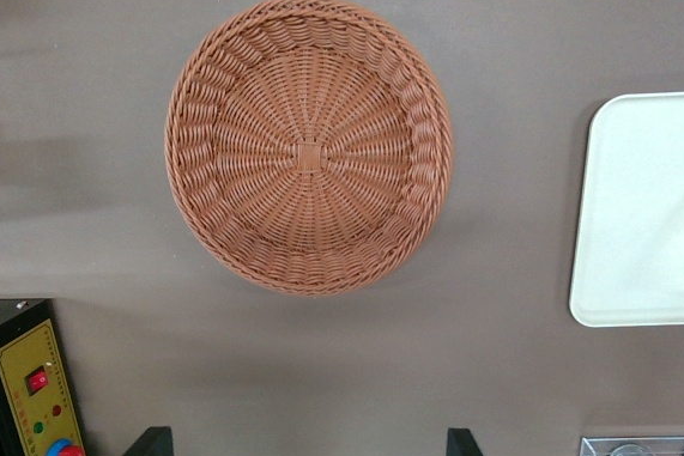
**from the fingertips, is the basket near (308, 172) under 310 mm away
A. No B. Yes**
A

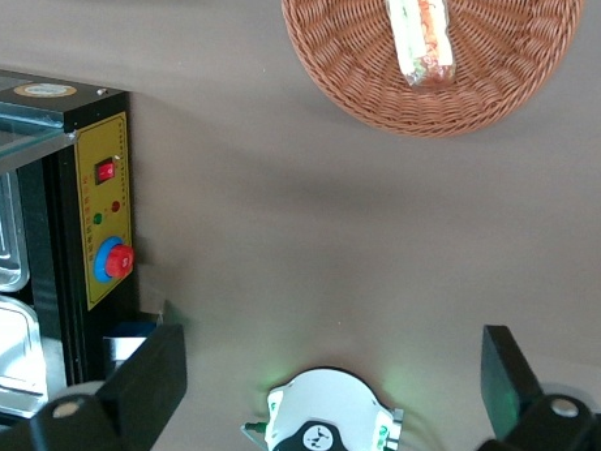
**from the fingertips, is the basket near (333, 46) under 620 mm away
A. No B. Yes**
B

